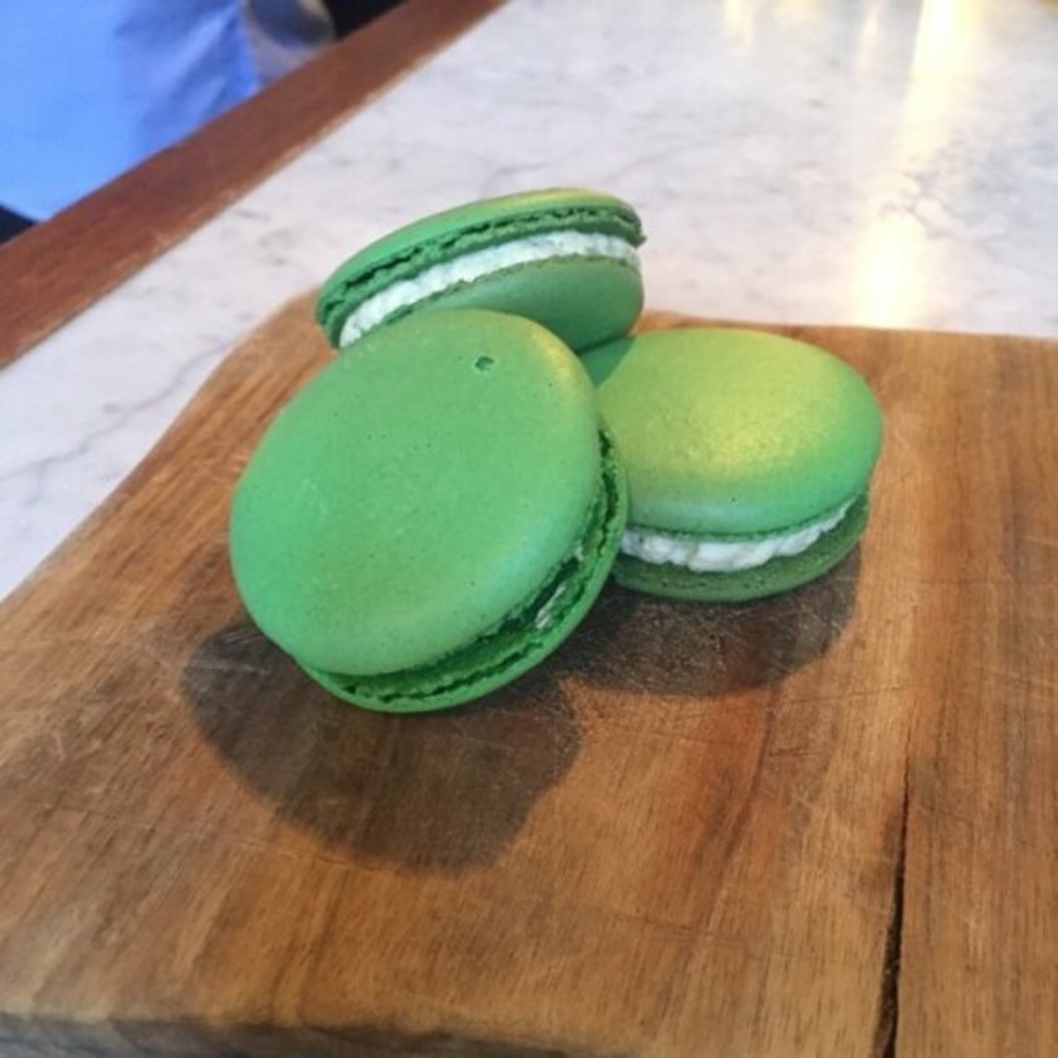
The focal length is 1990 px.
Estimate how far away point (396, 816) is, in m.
0.225
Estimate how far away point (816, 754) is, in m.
0.230
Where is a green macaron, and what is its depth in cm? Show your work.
Pixel: (428, 511)
Edge pixels: (301, 664), (568, 349)
Size in the image = sqrt((568 - 301)**2 + (664 - 349)**2) = 413 px
Actual size ~ 4.8 cm
Distance from the camera = focal length * actual size / size in the image = 1990 * 4.8 / 413 = 23.1 cm
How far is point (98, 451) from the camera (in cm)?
30.1
